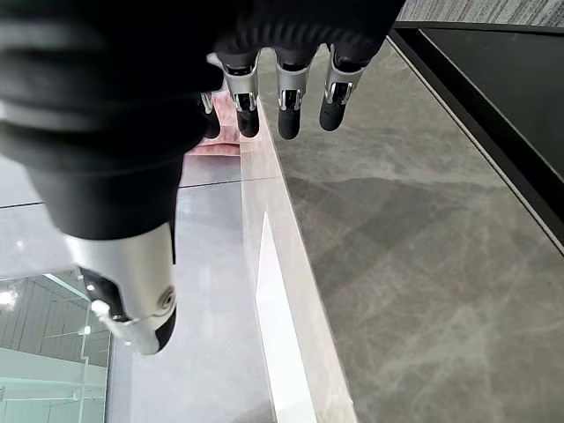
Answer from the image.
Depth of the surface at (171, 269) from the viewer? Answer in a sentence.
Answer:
Relative to the camera, the surface at (171, 269) sits at a depth of 8.8 centimeters.
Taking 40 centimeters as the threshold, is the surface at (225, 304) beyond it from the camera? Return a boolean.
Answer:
true
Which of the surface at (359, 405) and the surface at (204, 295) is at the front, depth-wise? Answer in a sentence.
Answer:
In this photo, of the surface at (359, 405) and the surface at (204, 295), the one closer to the camera is the surface at (359, 405).
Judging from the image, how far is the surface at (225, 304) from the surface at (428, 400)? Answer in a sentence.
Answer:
The 3D distance between the surface at (225, 304) and the surface at (428, 400) comes to 57.7 centimeters.
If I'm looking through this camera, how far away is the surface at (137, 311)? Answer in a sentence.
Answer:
In camera coordinates, the surface at (137, 311) has a depth of 8.7 centimeters.
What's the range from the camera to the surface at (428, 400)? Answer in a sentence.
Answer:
The estimated depth of the surface at (428, 400) from the camera is 10.1 centimeters.
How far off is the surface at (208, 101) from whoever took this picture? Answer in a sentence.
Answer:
Measured from the camera, the surface at (208, 101) is 10.0 centimeters away.
